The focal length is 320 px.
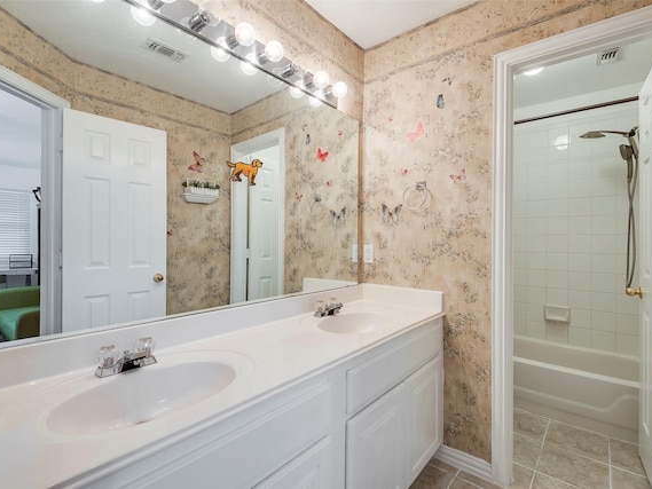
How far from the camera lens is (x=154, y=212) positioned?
1.17 metres

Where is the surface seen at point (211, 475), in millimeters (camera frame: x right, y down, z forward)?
(-247, 502, 710)

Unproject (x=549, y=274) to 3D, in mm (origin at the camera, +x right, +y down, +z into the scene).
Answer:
(1939, 260, 2725)

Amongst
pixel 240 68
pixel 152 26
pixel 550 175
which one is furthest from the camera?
pixel 550 175

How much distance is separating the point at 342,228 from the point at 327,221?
0.13m

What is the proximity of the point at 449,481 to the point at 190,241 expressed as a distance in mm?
1687

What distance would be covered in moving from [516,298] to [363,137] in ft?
6.83

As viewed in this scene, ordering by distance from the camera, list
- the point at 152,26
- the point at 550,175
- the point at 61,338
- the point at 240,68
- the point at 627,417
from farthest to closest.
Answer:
the point at 550,175 > the point at 627,417 > the point at 240,68 > the point at 152,26 > the point at 61,338

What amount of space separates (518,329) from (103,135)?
325 cm

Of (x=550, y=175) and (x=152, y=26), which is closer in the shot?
(x=152, y=26)

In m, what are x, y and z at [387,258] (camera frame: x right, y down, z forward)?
(0.38, 0.09, 1.98)

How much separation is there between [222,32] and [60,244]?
1.00 m

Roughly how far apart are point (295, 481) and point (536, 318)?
8.87 feet

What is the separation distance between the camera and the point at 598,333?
8.14 feet

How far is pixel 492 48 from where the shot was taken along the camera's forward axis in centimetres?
158

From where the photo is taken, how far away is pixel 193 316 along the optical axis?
48.1 inches

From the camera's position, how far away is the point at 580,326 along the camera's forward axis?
8.42ft

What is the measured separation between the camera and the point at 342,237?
78.6 inches

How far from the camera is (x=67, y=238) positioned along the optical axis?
1000 millimetres

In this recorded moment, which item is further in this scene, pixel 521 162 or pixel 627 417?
pixel 521 162

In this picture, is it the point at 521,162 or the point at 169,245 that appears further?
the point at 521,162

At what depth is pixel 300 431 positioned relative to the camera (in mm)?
915

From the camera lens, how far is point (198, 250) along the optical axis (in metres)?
1.31
